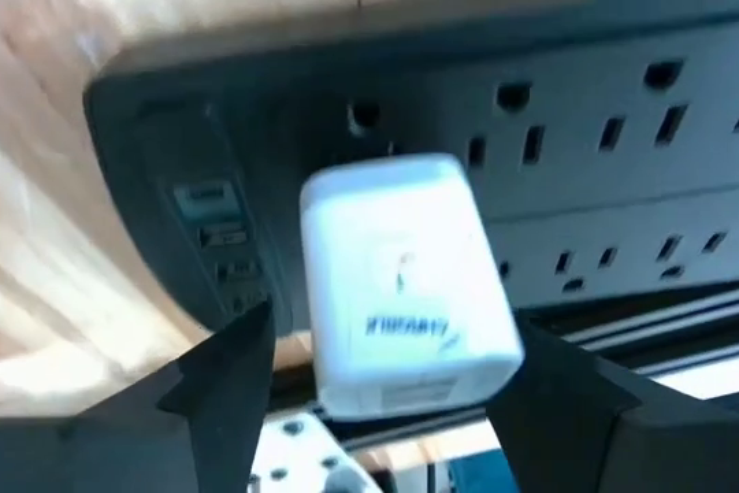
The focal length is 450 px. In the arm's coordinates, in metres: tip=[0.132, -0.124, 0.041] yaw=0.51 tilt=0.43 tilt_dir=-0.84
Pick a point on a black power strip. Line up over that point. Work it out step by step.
Black power strip: at (606, 123)
Spot straight below the gripper: (362, 255)
Offset right in the picture ≈ 0.057 m
Offset up in the picture ≈ 0.037 m
Picture right, in the arm's axes = (cos(yaw), sin(yaw)) = (cos(0.51), sin(0.51)) = (0.873, 0.488)
Picture up, in the arm's axes = (-sin(yaw), cos(yaw)) = (-0.488, 0.873)
Move = offset right × picture right + offset up × picture up = 0.057 × (0.873, 0.488) + 0.037 × (-0.488, 0.873) = (0.032, 0.060) m
Goal = tip + move = (0.132, -0.124) + (0.032, 0.060) = (0.164, -0.064) m
Distance to move = √(0.032² + 0.060²) = 0.068 m
Lined up before the move (within 0.02 m)? 0.068 ≥ 0.02, so no
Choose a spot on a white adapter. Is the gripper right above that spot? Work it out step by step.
White adapter: at (401, 281)
Spot straight below the gripper: (362, 255)
Offset right in the picture ≈ -0.001 m
Offset up in the picture ≈ 0.035 m, ignoring height (the point only appears below the landing spot because of the viewpoint)
Picture right, in the arm's axes = (cos(yaw), sin(yaw)) = (cos(0.51), sin(0.51)) = (0.873, 0.488)
Picture up, in the arm's axes = (-sin(yaw), cos(yaw)) = (-0.488, 0.873)
Move = offset right × picture right + offset up × picture up = -0.001 × (0.873, 0.488) + 0.035 × (-0.488, 0.873) = (-0.018, 0.030) m
Goal = tip + move = (0.132, -0.124) + (-0.018, 0.030) = (0.114, -0.094) m
Distance to move = √((-0.018)² + 0.030²) = 0.035 m
Lined up (within 0.02 m)? 0.035 ≥ 0.02, so no
